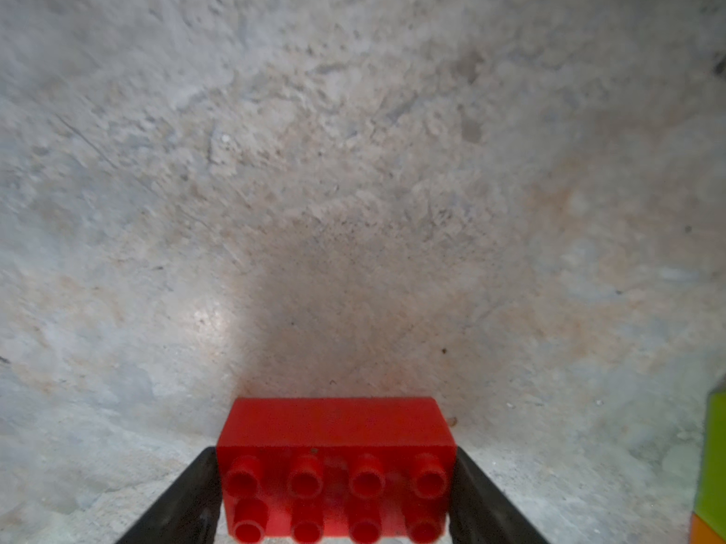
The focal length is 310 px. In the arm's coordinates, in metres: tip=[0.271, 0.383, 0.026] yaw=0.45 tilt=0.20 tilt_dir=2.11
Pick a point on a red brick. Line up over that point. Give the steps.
Red brick: at (332, 468)
Going straight down, the gripper lands at: (331, 459)
Error right in the picture ≈ 0.001 m
Error up in the picture ≈ 0.006 m (measured in the arm's xy plane; from this camera angle, the point appears below the landing spot)
Picture right, in the arm's axes = (cos(yaw), sin(yaw)) = (cos(0.45), sin(0.45)) = (0.900, 0.435)
Picture up, in the arm's axes = (-sin(yaw), cos(yaw)) = (-0.435, 0.900)
Move = error right * picture right + error up * picture up = 0.001 * (0.900, 0.435) + 0.006 * (-0.435, 0.900) = (-0.002, 0.006) m
Target = tip + move = (0.271, 0.383) + (-0.002, 0.006) = (0.269, 0.389) m
Length of the move = sqrt((-0.002)^2 + 0.006^2) = 0.006 m
Already lined up (within 0.02 m)? 0.006 < 0.02, so yes
